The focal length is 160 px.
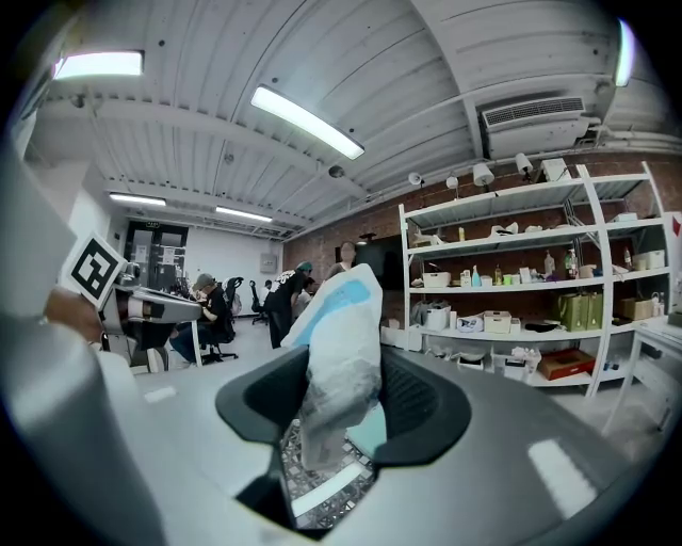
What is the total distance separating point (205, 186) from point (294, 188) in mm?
1801

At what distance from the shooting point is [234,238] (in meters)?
4.42

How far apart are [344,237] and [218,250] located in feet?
12.62

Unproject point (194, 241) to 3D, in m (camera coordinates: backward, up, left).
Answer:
(-3.650, 0.774, 4.332)

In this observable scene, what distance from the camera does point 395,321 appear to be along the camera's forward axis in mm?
2368

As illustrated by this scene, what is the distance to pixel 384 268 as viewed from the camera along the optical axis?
6.840 feet

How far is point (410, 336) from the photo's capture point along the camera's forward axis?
6.911 ft

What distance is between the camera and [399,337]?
7.538 feet

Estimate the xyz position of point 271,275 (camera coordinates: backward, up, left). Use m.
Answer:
(-5.143, -0.252, 2.441)

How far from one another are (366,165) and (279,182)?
155.3 centimetres

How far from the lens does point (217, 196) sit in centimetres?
272.6

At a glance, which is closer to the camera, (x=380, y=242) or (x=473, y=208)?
(x=473, y=208)

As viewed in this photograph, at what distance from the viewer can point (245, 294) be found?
14.846 ft

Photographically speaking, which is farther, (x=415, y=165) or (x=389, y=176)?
(x=389, y=176)

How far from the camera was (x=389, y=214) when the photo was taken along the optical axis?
2.59 m

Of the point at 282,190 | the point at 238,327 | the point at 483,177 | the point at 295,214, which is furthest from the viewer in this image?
the point at 295,214

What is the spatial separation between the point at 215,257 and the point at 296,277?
3.88m

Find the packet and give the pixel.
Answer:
(339, 342)
